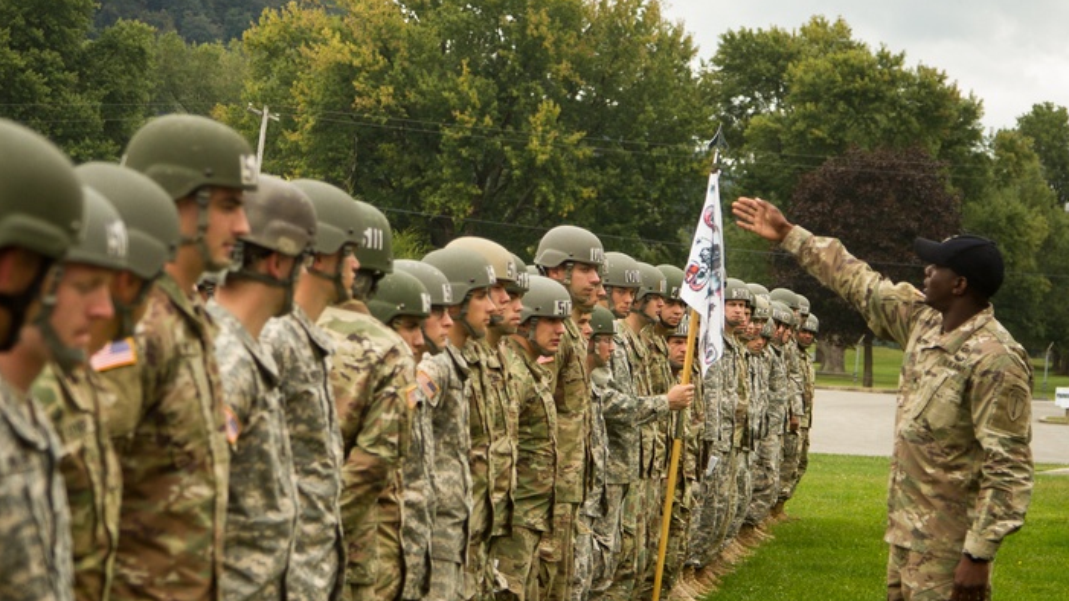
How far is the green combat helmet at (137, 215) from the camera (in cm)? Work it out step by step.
Opposite edges: (91, 162), (153, 280)
Real span ≈ 37.5 cm
Span in the image = √((153 - 91)² + (280 - 162)²) = 133 px
Focal length ≈ 1870 px
Depth = focal length × real span / span in the image = 1870 × 37.5 / 133 = 527.3 cm
